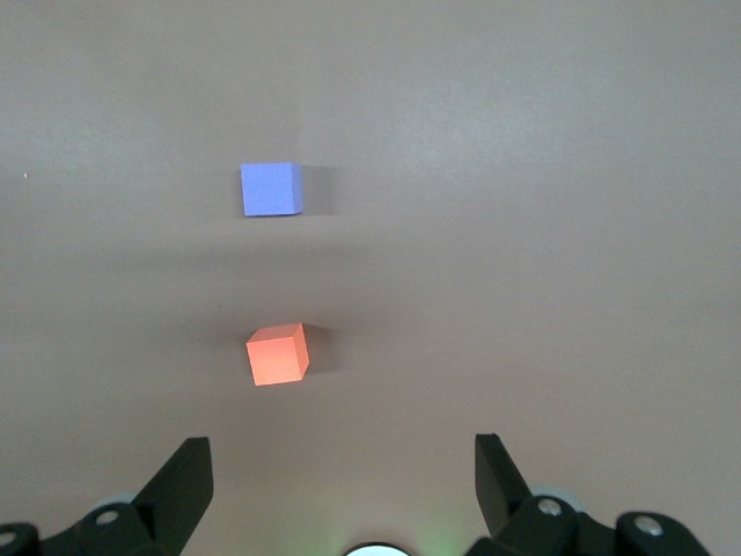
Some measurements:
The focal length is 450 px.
**Question:** Image-space vertical direction needed to move the orange block at (276, 348) onto the blue block at (271, 185): up or down?
**Answer:** Up.

**Question:** As seen in the frame, on which horizontal side of the fingertips is the orange block at (276, 348)?
**Answer:** Left.

**Question:** Would a 200 mm forward shift leave the gripper's fingertips beyond the blue block at (271, 185)?
**Answer:** No.

